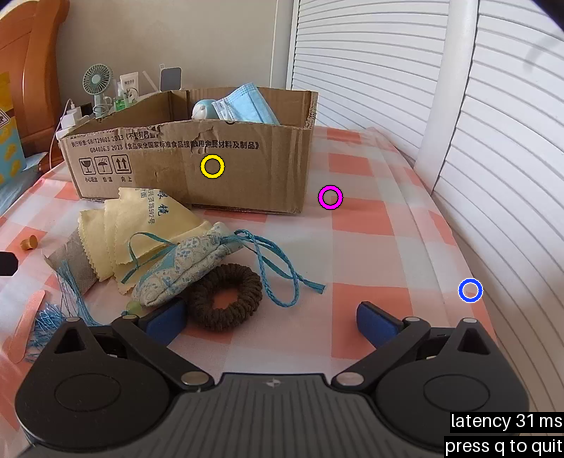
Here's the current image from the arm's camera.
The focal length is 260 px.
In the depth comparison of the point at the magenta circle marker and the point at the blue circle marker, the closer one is the point at the blue circle marker.
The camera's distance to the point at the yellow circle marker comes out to 19.2cm.
